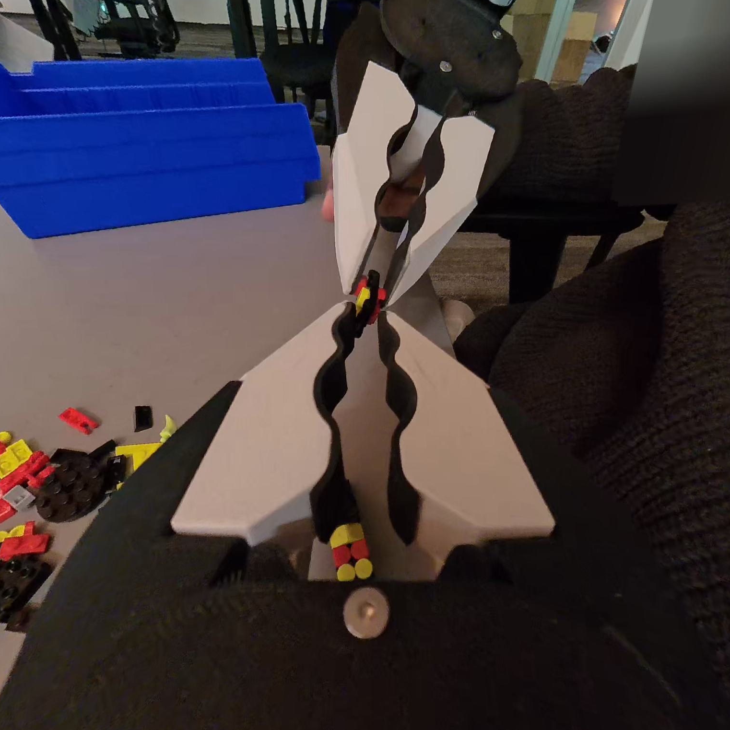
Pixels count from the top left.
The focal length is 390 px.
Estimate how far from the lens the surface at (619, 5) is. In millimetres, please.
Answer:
4305 millimetres.
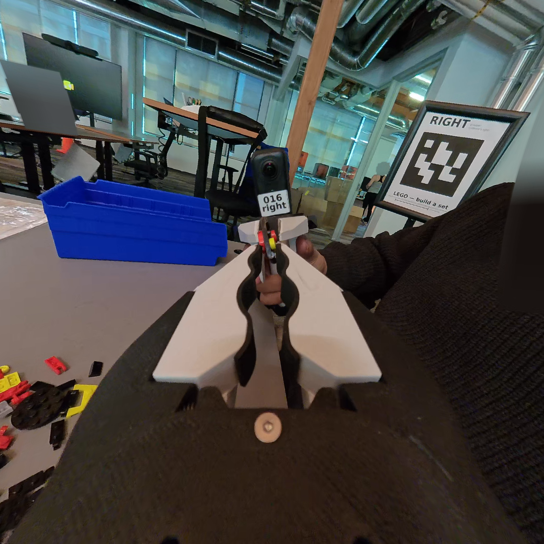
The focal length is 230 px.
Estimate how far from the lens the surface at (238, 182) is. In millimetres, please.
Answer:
2222 millimetres.
